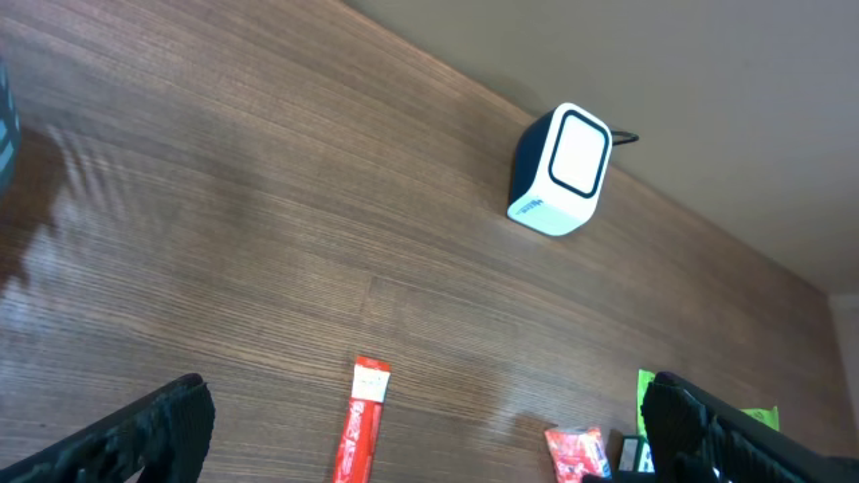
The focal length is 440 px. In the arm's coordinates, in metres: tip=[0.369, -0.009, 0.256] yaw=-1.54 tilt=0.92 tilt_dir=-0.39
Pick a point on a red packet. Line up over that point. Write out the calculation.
Red packet: at (356, 450)
Where the gripper would land: (251, 398)
Offset right in the picture ≈ 0.084 m
Offset up in the picture ≈ -0.037 m
Picture right, in the arm's axes = (cos(yaw), sin(yaw)) = (cos(-1.54), sin(-1.54)) = (0.031, -1.000)
Picture up, in the arm's axes = (-sin(yaw), cos(yaw)) = (1.000, 0.031)
Move = offset right · picture right + offset up · picture up = 0.084 · (0.031, -1.000) + (-0.037) · (1.000, 0.031) = (-0.034, -0.085) m
Target = tip + move = (0.369, -0.009) + (-0.034, -0.085) = (0.335, -0.094) m
Distance to move = √((-0.034)² + (-0.085)²) = 0.092 m
Lined up already (within 0.02 m)? 0.092 ≥ 0.02, so no
